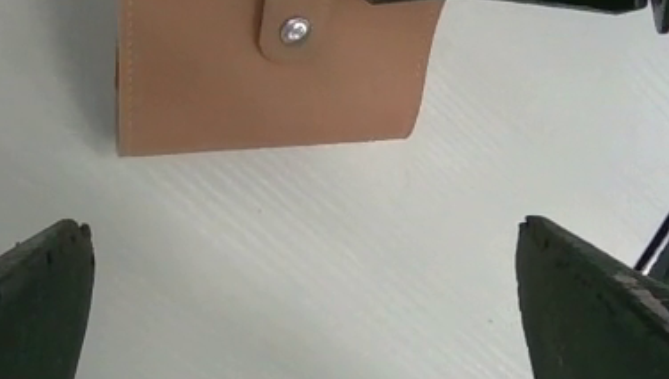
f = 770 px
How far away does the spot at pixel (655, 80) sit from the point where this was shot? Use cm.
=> From the lens, the spot at pixel (655, 80) is about 34.2 cm away.
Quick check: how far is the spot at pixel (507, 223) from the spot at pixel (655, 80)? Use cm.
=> distance from the spot at pixel (507, 223) to the spot at pixel (655, 80) is roughly 9.6 cm
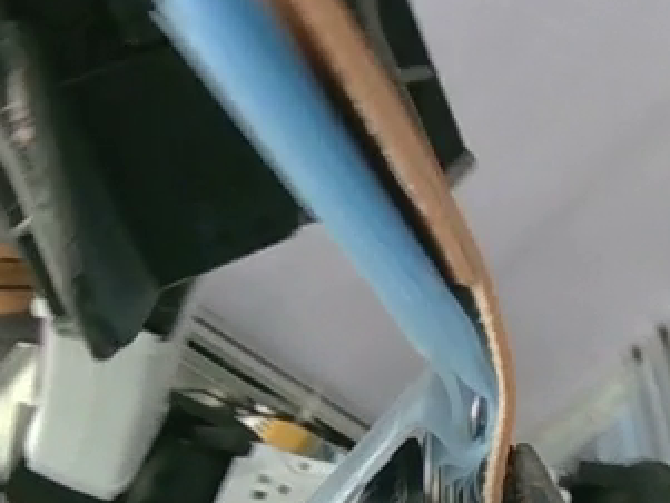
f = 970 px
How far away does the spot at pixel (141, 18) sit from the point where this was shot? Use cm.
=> From the lens, the spot at pixel (141, 18) is about 22.1 cm away.
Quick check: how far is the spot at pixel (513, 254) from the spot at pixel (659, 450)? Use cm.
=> distance from the spot at pixel (513, 254) to the spot at pixel (659, 450) is roughly 19.1 cm
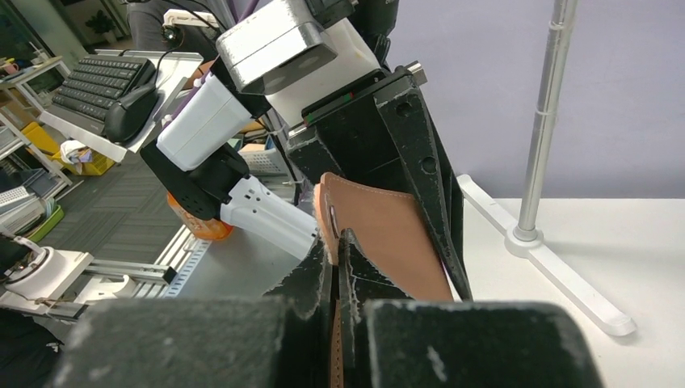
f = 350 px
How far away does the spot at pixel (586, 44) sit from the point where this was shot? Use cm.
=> From the lens, the spot at pixel (586, 44) is about 49.7 cm away.
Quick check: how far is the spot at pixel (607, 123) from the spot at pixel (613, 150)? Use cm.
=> distance from the spot at pixel (607, 123) to the spot at pixel (613, 150) is roughly 5.8 cm
